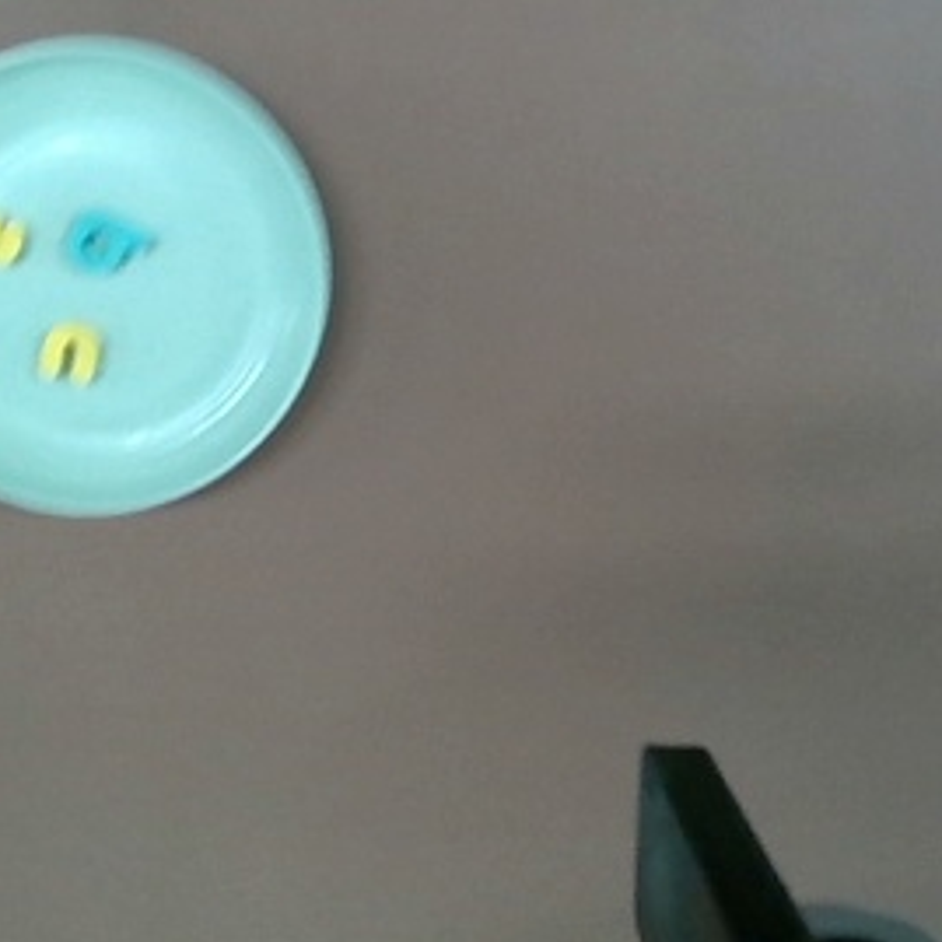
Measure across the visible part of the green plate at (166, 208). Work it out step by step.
Actual size ≈ 20.2 cm
Edge pixels: (87, 40), (87, 513)
Size in pixels = 513 − 40 = 473 px
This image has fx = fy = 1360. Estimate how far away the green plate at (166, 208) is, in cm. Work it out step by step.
Depth = focal length × actual size ÷ size in pixels = 1360 × 20.2 ÷ 473 = 58.1 cm
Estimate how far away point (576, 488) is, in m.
0.614
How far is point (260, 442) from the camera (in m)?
0.604
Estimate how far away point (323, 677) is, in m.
0.620
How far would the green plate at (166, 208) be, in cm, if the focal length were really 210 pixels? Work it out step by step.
Depth = focal length × actual size ÷ size in pixels = 210 × 20.2 ÷ 473 = 9.0 cm
